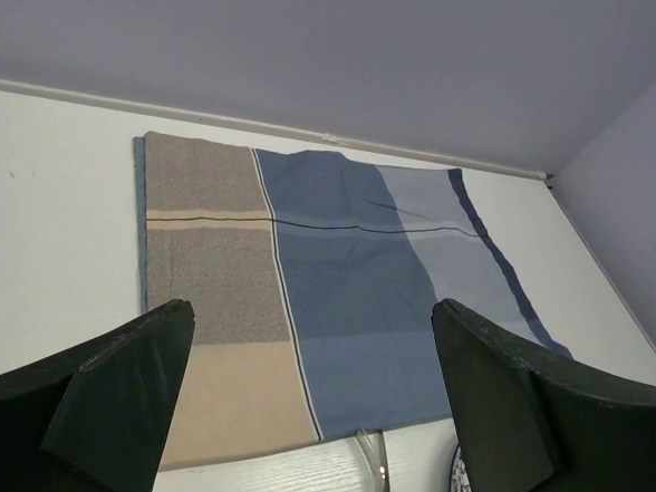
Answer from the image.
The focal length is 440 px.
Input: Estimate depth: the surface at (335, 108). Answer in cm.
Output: Somewhere near 69.7 cm.
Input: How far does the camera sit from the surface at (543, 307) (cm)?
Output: About 66.2 cm.
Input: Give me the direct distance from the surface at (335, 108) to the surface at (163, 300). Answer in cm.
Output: About 41.6 cm, straight-line.
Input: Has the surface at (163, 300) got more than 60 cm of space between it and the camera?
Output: Nope
